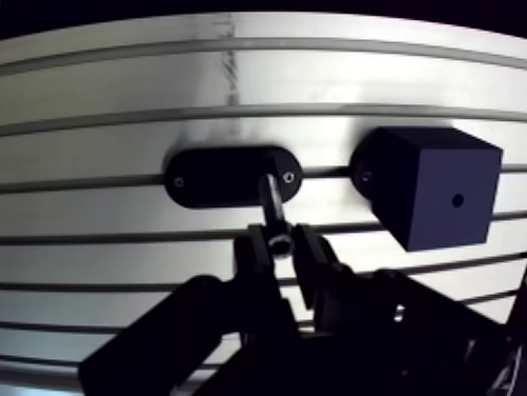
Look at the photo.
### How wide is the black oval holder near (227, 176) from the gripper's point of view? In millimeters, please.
44 millimeters

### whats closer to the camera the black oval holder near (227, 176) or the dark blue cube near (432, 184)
The dark blue cube

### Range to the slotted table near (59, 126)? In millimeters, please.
304 millimeters

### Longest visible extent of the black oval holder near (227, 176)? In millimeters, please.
106 millimeters

